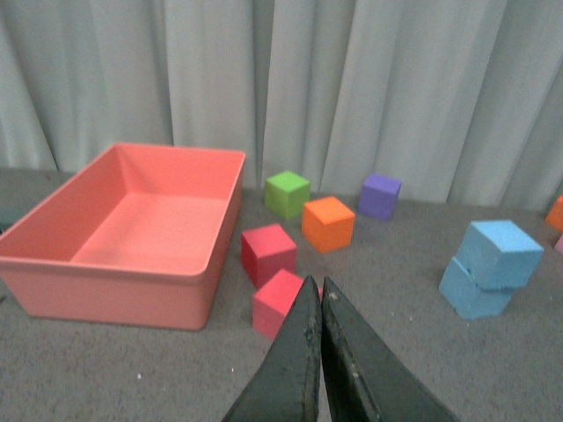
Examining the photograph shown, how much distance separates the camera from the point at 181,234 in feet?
1.92

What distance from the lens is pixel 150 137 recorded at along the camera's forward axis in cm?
70.7

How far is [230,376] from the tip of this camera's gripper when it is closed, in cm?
31.9

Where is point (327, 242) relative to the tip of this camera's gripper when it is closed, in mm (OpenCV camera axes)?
(63, 23, 451)

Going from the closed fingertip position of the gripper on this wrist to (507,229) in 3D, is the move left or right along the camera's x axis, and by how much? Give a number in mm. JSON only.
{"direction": "right", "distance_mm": 268}

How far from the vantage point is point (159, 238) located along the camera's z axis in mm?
570

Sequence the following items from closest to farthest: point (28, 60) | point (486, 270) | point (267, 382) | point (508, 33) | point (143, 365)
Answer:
point (267, 382) < point (143, 365) < point (486, 270) < point (508, 33) < point (28, 60)

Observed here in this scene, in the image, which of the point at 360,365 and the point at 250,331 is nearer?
the point at 360,365

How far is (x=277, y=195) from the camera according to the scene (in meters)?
0.64

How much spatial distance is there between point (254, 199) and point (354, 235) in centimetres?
21.1

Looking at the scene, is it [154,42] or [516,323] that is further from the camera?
[154,42]

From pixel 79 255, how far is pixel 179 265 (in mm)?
154

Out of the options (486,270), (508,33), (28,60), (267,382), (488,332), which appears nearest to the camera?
(267,382)

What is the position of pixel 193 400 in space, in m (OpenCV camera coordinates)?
(-0.087, 0.185, 0.351)

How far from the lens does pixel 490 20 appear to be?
1.785 feet

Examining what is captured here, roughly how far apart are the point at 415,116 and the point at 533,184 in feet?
0.99

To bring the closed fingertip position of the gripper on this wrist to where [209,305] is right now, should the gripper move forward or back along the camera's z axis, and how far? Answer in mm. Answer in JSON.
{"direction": "forward", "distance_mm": 328}

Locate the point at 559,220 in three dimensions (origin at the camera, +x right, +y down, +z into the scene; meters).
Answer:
(0.534, 0.008, 0.668)

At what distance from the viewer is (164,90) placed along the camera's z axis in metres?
0.67

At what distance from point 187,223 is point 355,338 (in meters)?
0.56

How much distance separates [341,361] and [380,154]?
66.2cm

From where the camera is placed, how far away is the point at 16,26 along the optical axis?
2.027ft

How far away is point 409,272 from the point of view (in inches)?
21.09

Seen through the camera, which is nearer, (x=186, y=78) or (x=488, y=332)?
(x=488, y=332)

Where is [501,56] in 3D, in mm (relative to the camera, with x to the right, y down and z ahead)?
(376, -271, 591)

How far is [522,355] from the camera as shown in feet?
1.38

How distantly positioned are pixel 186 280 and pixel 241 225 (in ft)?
0.86
